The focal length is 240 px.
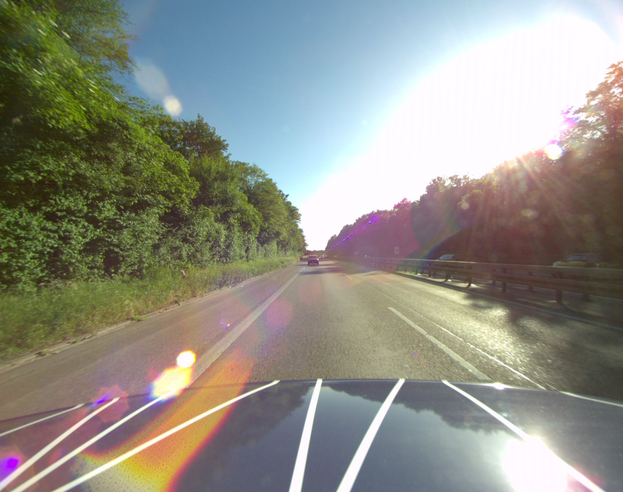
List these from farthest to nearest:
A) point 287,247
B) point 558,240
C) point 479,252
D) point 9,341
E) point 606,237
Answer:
point 287,247
point 479,252
point 558,240
point 606,237
point 9,341

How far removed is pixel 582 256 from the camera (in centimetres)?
2164

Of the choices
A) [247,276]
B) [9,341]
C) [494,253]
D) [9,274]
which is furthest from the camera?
[494,253]

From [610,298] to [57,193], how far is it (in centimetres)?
1482

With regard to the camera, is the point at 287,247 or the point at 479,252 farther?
the point at 287,247

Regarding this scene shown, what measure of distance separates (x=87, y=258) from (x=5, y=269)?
2.36 metres

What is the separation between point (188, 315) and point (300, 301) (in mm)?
3658

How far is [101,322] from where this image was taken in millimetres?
5710

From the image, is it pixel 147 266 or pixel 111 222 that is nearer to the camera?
pixel 111 222

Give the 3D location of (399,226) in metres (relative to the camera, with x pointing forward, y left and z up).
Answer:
(63.39, -23.23, 4.90)

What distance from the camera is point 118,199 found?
1000 centimetres

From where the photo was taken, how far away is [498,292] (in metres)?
9.89

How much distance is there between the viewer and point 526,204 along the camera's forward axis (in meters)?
24.5

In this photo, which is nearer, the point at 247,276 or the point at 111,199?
the point at 111,199

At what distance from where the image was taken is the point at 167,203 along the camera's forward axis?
40.5ft

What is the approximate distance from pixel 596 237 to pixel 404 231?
134 ft

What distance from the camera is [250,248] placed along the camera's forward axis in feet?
88.4

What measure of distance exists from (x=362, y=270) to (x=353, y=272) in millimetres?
2243

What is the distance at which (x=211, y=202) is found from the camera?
685 inches

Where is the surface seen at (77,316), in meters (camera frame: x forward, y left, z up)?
(5.16, 4.83, -1.47)

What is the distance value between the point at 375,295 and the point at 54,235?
1098cm

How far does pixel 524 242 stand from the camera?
27.3 m

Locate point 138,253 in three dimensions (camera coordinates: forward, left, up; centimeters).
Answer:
(1088, 751, -36)
